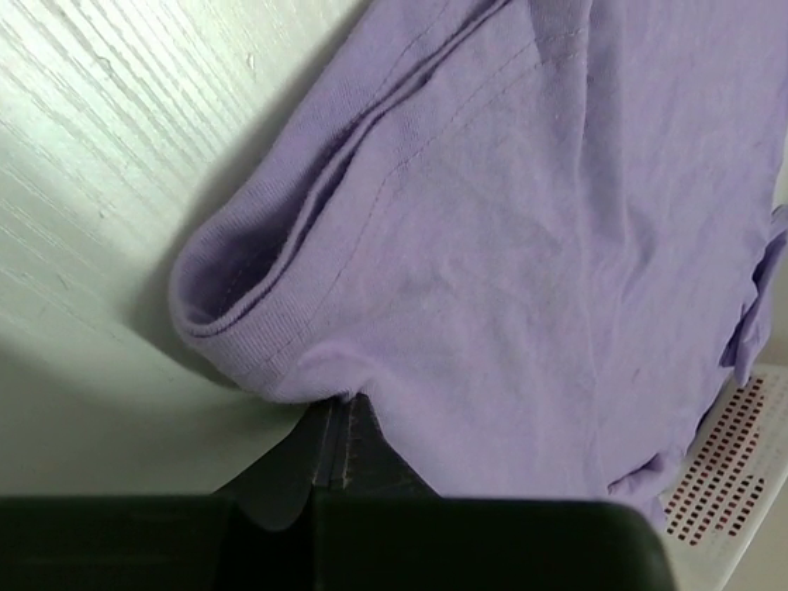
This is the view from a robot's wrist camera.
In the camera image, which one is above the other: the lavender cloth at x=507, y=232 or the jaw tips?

The lavender cloth at x=507, y=232.

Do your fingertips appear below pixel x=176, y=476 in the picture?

No.

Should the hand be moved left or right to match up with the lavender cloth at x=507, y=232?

Right.

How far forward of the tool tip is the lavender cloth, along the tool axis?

2.2 inches.

